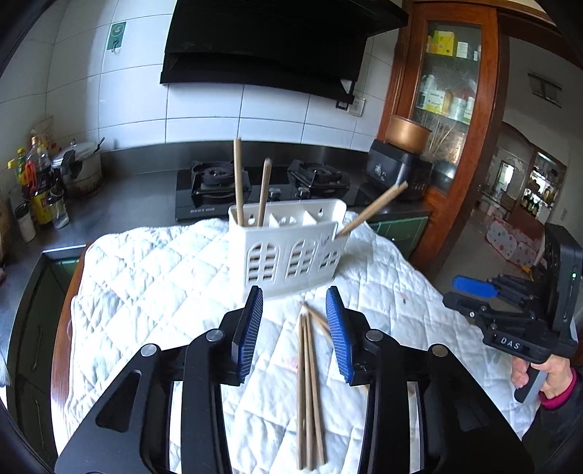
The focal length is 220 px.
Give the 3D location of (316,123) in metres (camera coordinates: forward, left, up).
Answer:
(1.051, -0.113, 0.577)

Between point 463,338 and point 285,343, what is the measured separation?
0.36 metres

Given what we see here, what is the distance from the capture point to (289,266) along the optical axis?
13.29 inches

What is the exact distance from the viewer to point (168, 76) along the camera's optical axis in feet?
1.94

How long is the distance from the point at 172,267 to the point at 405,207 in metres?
0.93

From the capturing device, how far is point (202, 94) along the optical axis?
75.1 cm

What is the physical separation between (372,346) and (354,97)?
47.32 inches

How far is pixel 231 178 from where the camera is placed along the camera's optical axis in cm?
71.7

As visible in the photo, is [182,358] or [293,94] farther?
[293,94]

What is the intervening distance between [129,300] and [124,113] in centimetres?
82.2

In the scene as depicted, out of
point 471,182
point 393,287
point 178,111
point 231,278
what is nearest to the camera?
point 231,278

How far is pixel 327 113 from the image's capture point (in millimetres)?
1040

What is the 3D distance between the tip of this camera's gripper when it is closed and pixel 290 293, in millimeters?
255

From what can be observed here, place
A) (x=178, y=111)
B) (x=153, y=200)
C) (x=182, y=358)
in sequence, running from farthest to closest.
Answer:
(x=178, y=111) > (x=153, y=200) > (x=182, y=358)

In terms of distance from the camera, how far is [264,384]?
9.34 inches

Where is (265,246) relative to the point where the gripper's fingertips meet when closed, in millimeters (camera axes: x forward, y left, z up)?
(164, 37, 21)

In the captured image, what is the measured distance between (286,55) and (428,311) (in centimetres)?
100.7

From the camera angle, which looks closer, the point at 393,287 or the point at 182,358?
the point at 182,358

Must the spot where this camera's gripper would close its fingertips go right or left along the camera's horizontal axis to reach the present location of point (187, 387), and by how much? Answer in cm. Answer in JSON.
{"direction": "left", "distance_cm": 3.3}

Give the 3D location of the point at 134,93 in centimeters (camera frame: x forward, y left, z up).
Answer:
(60.1, 65.2, 57.9)

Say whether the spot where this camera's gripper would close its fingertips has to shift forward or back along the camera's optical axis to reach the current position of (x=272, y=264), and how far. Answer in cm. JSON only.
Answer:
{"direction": "forward", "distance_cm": 19.0}

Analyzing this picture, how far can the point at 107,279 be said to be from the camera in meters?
0.31

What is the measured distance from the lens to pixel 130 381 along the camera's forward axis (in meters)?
0.05

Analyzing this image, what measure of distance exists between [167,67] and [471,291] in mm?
1047

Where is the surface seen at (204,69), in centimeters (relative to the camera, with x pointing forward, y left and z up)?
(64.5, 34.6, 64.3)

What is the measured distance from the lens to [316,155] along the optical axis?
1.14 meters

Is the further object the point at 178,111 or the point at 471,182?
the point at 471,182
